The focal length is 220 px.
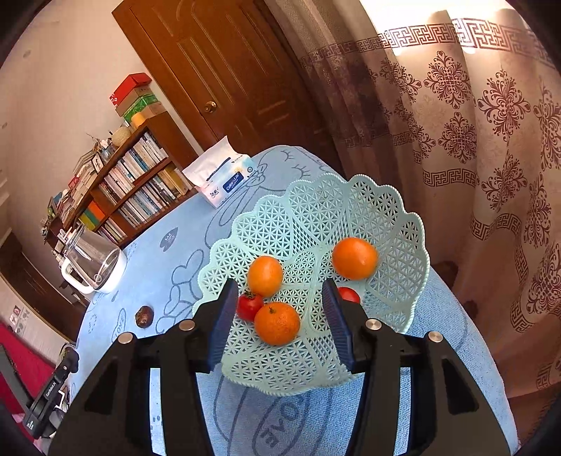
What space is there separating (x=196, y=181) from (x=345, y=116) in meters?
0.669

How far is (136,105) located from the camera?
0.904m

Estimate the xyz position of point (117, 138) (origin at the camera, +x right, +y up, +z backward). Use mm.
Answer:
(-975, 555, -952)

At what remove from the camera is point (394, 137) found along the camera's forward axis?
71.5 centimetres

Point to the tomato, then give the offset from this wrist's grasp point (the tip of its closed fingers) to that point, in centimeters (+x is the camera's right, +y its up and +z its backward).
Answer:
(349,294), offset (5.7, -1.6, -3.6)

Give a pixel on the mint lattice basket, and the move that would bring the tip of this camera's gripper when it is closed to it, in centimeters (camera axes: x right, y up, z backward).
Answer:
(396, 225), offset (10.1, 4.1, -3.8)

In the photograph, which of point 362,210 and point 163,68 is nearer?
point 362,210

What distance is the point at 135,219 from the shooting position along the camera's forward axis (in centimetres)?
141.3

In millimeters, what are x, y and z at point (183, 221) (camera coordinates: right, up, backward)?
(-228, 21, -486)

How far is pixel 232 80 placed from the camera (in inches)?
39.39

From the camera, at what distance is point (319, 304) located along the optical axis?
191 millimetres

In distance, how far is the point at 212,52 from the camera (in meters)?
0.873

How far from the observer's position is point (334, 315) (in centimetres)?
9.2

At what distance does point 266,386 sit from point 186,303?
20.8 centimetres

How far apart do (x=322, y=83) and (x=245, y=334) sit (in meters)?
0.894

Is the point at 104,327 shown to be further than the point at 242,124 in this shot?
No

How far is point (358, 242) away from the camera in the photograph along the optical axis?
17.8 cm

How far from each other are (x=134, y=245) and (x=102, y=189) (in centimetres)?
117.3

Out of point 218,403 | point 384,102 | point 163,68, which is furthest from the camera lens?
point 163,68
